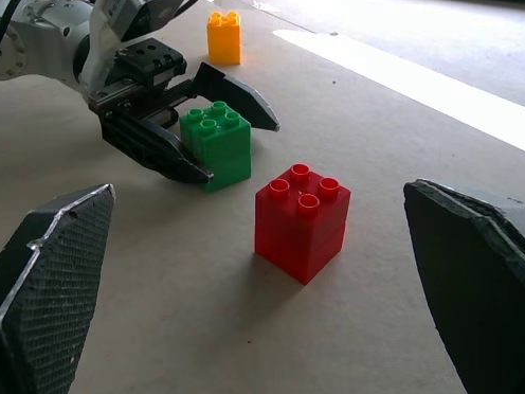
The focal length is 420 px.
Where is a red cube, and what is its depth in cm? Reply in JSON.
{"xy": [303, 222], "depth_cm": 17.6}
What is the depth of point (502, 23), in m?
0.478
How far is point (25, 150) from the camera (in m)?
0.294
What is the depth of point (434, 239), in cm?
8.5
